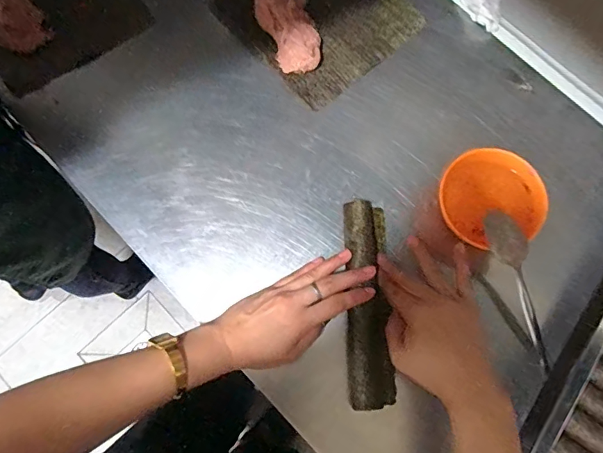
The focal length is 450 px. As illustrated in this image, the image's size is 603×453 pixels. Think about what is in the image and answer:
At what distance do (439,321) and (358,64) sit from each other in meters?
0.312

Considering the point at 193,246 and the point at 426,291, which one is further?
the point at 193,246

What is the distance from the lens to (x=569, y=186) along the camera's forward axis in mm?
502

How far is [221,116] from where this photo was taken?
0.504 m

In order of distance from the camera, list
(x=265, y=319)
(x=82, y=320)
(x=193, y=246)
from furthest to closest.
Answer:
(x=82, y=320), (x=193, y=246), (x=265, y=319)

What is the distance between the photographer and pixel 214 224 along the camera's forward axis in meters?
0.484

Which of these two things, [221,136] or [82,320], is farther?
[82,320]

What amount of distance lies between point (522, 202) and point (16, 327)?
138.6 cm

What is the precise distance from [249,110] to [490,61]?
0.958 ft

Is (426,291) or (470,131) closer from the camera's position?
(426,291)

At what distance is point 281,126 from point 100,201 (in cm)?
21.2

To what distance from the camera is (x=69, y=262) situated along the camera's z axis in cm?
70.3

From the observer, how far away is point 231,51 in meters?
0.527

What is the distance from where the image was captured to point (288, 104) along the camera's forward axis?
0.510 meters

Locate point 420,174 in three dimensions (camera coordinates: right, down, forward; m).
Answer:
(0.135, -0.059, 0.505)

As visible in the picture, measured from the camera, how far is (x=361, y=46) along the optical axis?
53.8cm

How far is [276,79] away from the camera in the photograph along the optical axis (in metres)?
0.518

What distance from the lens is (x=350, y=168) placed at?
500 millimetres

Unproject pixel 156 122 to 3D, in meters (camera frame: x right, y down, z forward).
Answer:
(-0.163, -0.117, 0.503)

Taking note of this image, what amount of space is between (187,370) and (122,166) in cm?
24.1

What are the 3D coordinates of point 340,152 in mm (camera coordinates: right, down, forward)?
(44, -83, 502)

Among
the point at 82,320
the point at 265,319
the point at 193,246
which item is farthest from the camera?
the point at 82,320

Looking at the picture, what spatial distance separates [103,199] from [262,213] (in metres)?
0.170
